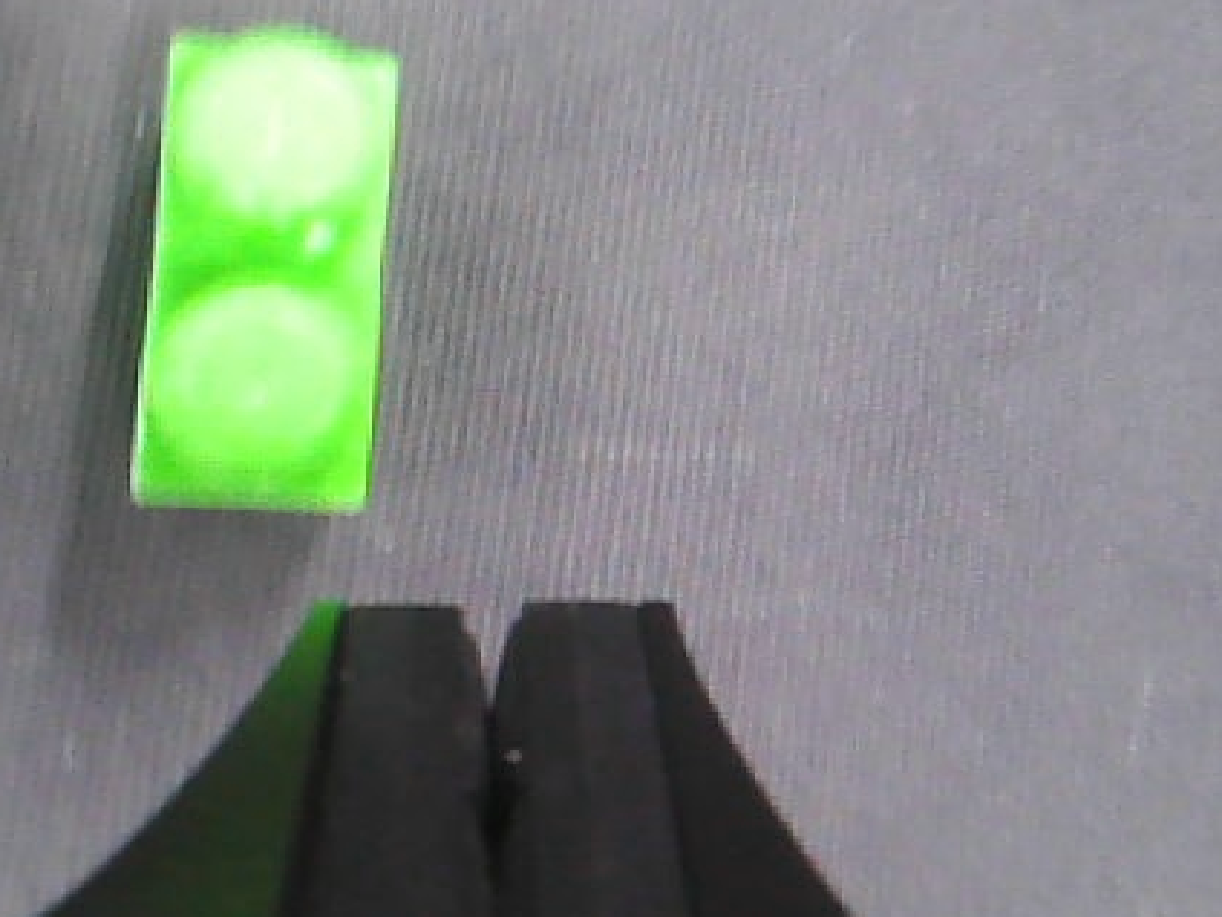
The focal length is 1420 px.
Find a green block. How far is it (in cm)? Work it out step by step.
Position in the image: (278, 139)
Opposite edges: (248, 505), (284, 30)
Size in pixels = √((284 - 248)² + (505 - 30)²) = 476 px
Real size ≈ 6.3 cm
Distance from the camera = focal length × real size / size in pixels = 1420 × 6.3 / 476 = 18.8 cm
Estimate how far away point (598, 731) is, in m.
0.09
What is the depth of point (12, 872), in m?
0.21
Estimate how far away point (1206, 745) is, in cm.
25.4
